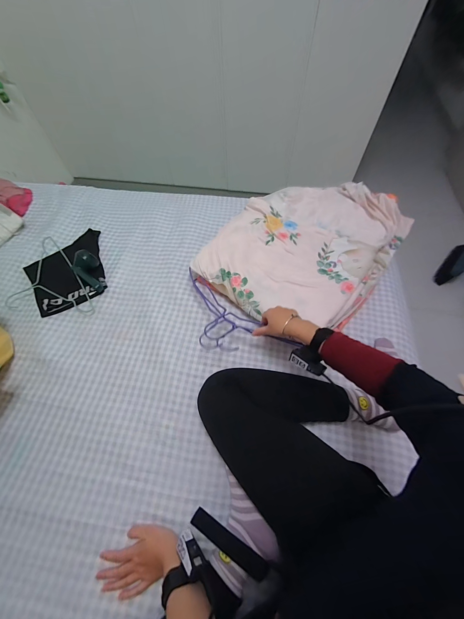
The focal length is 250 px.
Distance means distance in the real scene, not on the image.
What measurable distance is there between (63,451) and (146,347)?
293 mm

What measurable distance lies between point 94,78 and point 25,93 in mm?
393

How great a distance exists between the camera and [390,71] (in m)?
1.080

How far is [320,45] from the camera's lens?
1.260m

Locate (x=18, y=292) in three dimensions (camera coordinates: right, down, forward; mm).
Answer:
(-691, -55, 801)

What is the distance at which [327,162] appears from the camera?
1591mm

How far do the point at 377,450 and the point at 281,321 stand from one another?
14.60 inches

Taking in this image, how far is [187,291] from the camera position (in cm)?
77.8

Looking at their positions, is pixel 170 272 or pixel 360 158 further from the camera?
pixel 360 158

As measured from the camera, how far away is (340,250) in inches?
29.38

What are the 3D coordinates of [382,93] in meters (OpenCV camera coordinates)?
(0.700, -1.003, 1.151)

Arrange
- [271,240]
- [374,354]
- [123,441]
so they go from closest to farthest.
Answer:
[374,354]
[123,441]
[271,240]

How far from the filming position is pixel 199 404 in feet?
1.879

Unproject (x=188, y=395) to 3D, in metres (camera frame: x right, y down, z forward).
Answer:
(-0.111, 0.215, 0.623)

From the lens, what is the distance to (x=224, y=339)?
0.708m

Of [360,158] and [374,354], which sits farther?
[360,158]

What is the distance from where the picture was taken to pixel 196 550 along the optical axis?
401 millimetres

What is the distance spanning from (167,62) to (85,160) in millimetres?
841

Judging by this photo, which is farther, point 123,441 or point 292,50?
point 292,50

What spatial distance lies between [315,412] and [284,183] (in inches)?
59.91

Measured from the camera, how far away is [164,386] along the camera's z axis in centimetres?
63.6

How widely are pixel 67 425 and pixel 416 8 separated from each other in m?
1.787

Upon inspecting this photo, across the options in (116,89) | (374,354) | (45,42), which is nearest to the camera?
(374,354)
